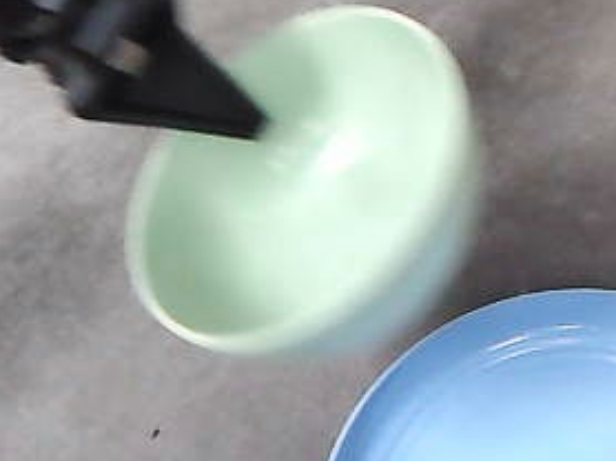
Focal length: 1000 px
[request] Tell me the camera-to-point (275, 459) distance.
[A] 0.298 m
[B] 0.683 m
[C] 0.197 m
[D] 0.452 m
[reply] D
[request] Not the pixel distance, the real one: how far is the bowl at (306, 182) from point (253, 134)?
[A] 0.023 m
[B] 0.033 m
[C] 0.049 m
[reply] B
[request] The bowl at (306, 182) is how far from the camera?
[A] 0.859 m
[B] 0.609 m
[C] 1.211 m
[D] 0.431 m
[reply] D
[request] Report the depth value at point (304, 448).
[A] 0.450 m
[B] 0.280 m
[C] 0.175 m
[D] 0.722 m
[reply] A
